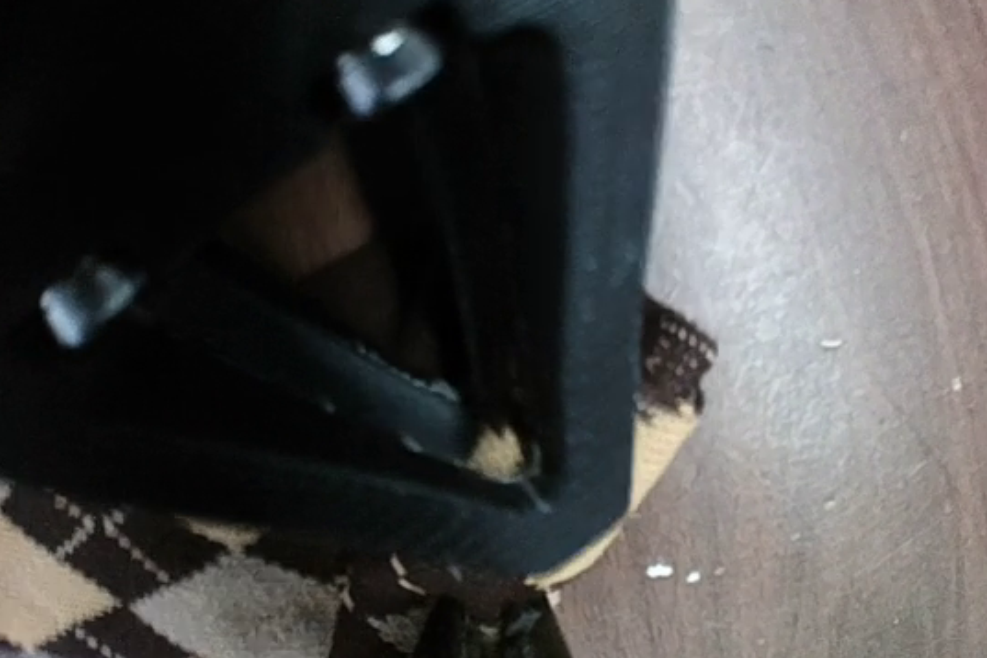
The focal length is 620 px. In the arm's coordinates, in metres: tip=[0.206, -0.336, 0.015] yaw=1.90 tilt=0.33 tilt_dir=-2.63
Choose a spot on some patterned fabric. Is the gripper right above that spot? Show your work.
Patterned fabric: at (46, 572)
Going straight down, the gripper lands at: (491, 608)
Error right in the picture ≈ -0.097 m
Error up in the picture ≈ -0.010 m, ignoring height (the point only appears above the landing spot because of the viewpoint)
Picture right, in the arm's axes = (cos(yaw), sin(yaw)) = (cos(1.90), sin(1.90)) = (-0.323, 0.946)
Picture up, in the arm's axes = (-sin(yaw), cos(yaw)) = (-0.946, -0.323)
Move = error right × picture right + error up × picture up = -0.097 × (-0.323, 0.946) + (-0.010) × (-0.946, -0.323) = (0.041, -0.089) m
Goal = tip + move = (0.206, -0.336) + (0.041, -0.089) = (0.247, -0.425) m
Length of the move = √(0.041² + (-0.089)²) = 0.098 m
Lined up (within 0.02 m)? 0.098 ≥ 0.02, so no
